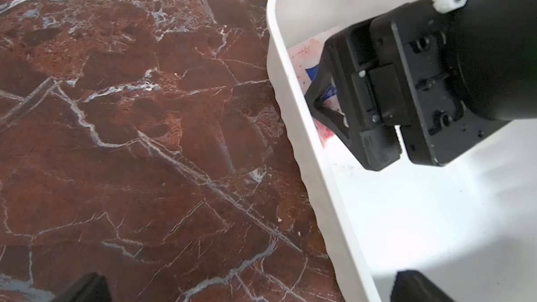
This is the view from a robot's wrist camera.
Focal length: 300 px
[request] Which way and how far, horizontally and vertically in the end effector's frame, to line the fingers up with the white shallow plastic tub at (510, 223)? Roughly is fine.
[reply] right by 0.19 meters, down by 0.08 meters
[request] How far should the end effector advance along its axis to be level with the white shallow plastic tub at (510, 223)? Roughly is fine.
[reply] 0.10 meters
